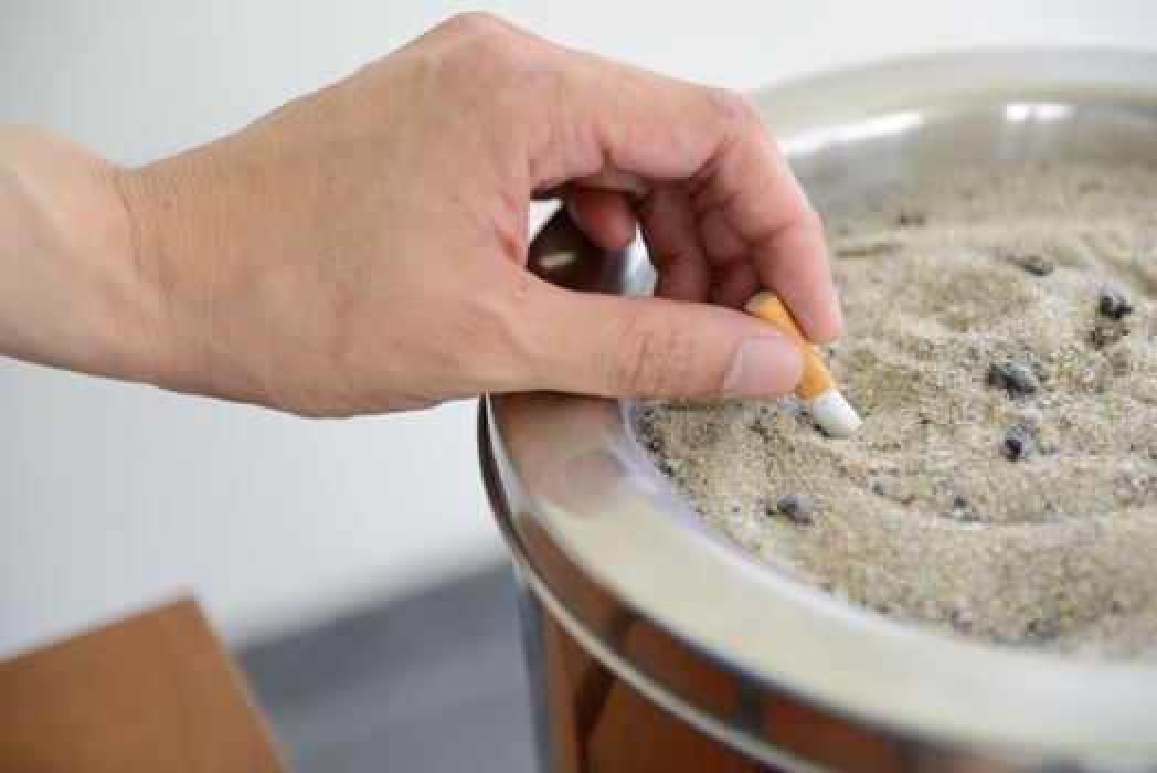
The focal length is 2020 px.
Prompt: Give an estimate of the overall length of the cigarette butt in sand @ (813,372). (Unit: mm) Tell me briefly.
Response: About 36 mm.

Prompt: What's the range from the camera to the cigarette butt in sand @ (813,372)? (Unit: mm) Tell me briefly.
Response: Somewhere near 429 mm.

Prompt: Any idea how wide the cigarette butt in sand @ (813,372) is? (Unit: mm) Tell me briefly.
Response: 7 mm or so.

